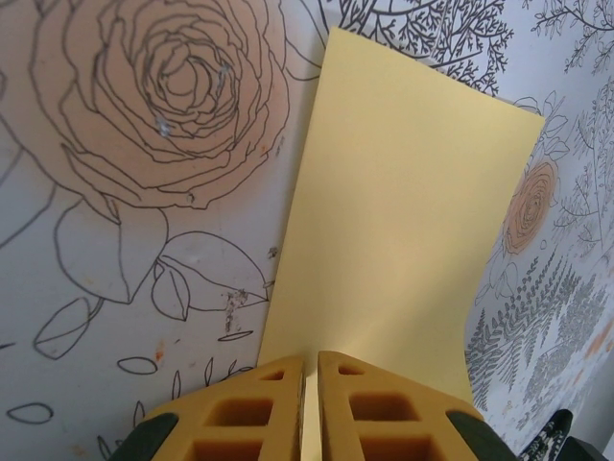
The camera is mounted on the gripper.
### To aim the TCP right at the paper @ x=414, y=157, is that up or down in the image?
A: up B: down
A

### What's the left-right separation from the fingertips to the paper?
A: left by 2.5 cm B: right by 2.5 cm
B

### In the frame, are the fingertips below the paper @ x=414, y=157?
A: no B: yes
B

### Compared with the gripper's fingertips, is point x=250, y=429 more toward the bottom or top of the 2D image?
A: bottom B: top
A

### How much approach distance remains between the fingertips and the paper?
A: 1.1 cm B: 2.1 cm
B

